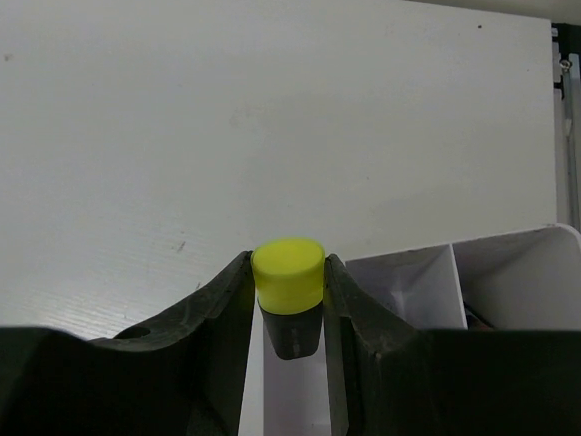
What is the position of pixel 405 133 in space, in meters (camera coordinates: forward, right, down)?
(0.338, 0.100, -0.074)

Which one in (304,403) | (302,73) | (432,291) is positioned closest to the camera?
(432,291)

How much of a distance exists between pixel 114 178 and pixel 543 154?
1.201ft

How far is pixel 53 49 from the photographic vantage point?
39.4cm

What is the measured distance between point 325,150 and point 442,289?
6.92 inches

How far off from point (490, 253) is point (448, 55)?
0.798 ft

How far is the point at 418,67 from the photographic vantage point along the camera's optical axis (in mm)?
361

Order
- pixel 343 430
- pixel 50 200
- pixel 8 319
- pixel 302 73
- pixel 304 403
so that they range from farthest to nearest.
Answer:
pixel 302 73
pixel 50 200
pixel 8 319
pixel 304 403
pixel 343 430

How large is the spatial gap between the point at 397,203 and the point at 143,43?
0.963 feet

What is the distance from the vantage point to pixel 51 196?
33.5 cm

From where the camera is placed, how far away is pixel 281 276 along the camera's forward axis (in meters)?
0.134

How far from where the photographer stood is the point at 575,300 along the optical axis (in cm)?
16.2

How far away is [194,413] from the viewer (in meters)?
0.067

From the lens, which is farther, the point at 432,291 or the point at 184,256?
the point at 184,256

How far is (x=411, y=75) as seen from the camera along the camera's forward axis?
1.176ft

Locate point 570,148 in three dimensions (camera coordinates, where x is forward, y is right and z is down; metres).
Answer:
(0.378, 0.280, -0.070)

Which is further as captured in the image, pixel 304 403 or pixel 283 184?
pixel 283 184

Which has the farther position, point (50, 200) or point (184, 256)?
point (50, 200)

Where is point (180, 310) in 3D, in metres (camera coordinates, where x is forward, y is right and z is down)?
(0.092, -0.025, 0.021)

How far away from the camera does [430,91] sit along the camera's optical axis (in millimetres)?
351

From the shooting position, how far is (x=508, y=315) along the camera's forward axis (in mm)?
213

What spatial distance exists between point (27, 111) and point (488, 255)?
1.326ft

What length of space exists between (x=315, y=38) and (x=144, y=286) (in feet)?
0.906
